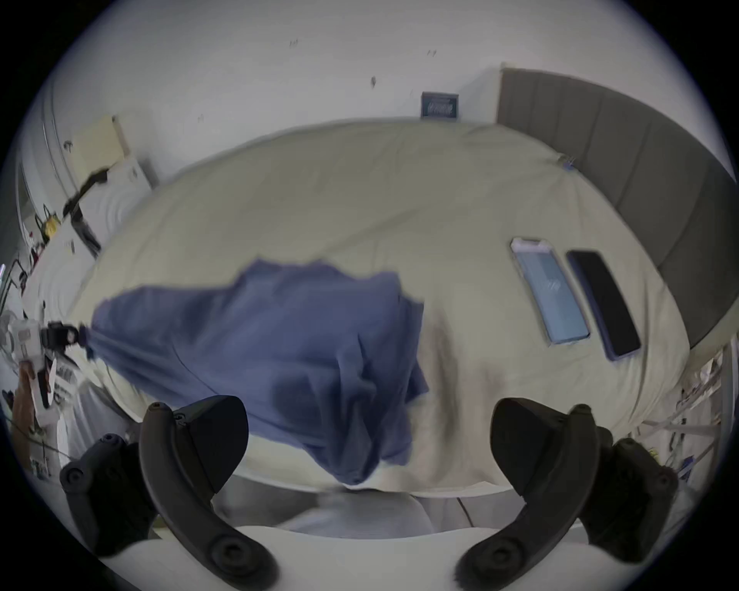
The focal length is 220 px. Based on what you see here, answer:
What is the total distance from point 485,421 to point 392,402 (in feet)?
0.280

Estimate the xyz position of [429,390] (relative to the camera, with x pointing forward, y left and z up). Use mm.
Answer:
(171, -51, -81)

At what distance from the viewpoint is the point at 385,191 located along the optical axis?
331mm

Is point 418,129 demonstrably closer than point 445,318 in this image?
No

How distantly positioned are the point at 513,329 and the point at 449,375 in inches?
3.45

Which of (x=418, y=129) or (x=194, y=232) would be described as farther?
(x=418, y=129)

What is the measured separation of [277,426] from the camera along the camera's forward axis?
0.513 ft

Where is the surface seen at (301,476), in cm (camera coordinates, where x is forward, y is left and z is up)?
(13.7, 5.7, -15.2)

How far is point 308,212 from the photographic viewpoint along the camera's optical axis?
0.316m

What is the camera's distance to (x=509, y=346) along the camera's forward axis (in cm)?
18.5

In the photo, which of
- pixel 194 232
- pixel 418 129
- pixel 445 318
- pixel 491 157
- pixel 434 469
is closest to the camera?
pixel 434 469

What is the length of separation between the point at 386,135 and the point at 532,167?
1.301ft

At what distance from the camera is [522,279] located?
224mm

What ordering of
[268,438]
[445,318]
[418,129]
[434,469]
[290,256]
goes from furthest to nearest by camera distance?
[418,129]
[290,256]
[445,318]
[268,438]
[434,469]

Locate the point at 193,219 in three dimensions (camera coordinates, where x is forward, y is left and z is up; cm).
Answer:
(36.8, 39.9, 17.2)

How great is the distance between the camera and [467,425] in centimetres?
15.0

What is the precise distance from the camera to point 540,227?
268mm

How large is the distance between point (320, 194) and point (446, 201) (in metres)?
0.208

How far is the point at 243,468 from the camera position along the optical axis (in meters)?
0.138

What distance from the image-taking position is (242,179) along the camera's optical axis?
0.437 m

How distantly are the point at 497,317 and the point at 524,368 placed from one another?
6.0 cm

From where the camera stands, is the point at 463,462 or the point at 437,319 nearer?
the point at 463,462

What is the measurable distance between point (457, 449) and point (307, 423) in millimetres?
126
